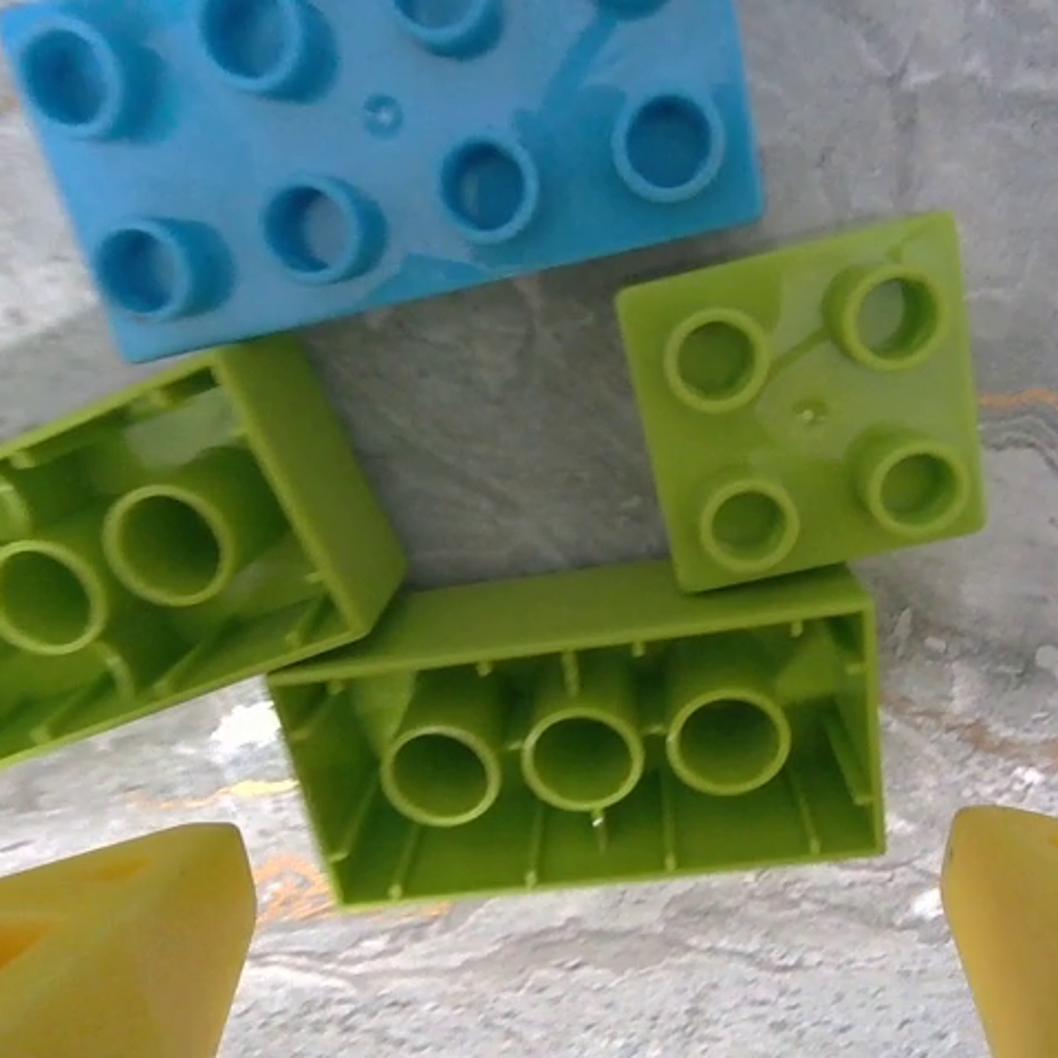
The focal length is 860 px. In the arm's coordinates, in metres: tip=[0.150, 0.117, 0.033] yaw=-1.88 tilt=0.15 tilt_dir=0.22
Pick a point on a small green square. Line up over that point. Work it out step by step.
Small green square: at (805, 406)
Going straight down, the gripper lands at: (599, 831)
Offset right in the image ≈ 0.020 m
Offset up in the image ≈ 0.048 m
Image right, in the arm's axes = (cos(yaw), sin(yaw)) = (cos(-1.88), sin(-1.88)) = (-0.304, -0.953)
Image up, in the arm's axes = (-sin(yaw), cos(yaw)) = (0.953, -0.304)
Move = offset right × image right + offset up × image up = 0.020 × (-0.304, -0.953) + 0.048 × (0.953, -0.304) = (0.040, -0.034) m
Goal = tip + move = (0.150, 0.117) + (0.040, -0.034) = (0.190, 0.083) m
Length of the move = √(0.040² + (-0.034)²) = 0.052 m
Lined up already (within 0.02 m)? 0.052 ≥ 0.02, so no
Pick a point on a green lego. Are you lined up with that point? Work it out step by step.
Green lego: at (574, 739)
Going straight down, the gripper lands at: (599, 831)
Offset right in the image ≈ -0.003 m
Offset up in the image ≈ 0.009 m
Image right, in the arm's axes = (cos(yaw), sin(yaw)) = (cos(-1.88), sin(-1.88)) = (-0.304, -0.953)
Image up, in the arm's axes = (-sin(yaw), cos(yaw)) = (0.953, -0.304)
Move = offset right × image right + offset up × image up = -0.003 × (-0.304, -0.953) + 0.009 × (0.953, -0.304) = (0.009, 0.000) m
Goal = tip + move = (0.150, 0.117) + (0.009, 0.000) = (0.159, 0.117) m
Length of the move = √(0.009² + 0.000²) = 0.009 m
Lined up (within 0.02 m)? 0.009 < 0.02, so yes
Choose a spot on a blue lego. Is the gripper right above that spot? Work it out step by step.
Blue lego: at (397, 155)
Going straight down, the gripper lands at: (599, 831)
Offset right in the image ≈ -0.016 m
Offset up in the image ≈ 0.071 m
Image right, in the arm's axes = (cos(yaw), sin(yaw)) = (cos(-1.88), sin(-1.88)) = (-0.304, -0.953)
Image up, in the arm's axes = (-sin(yaw), cos(yaw)) = (0.953, -0.304)
Move = offset right × image right + offset up × image up = -0.016 × (-0.304, -0.953) + 0.071 × (0.953, -0.304) = (0.073, -0.006) m
Goal = tip + move = (0.150, 0.117) + (0.073, -0.006) = (0.223, 0.111) m
Length of the move = √(0.073² + (-0.006)²) = 0.073 m
Lined up (within 0.02 m)? 0.073 ≥ 0.02, so no
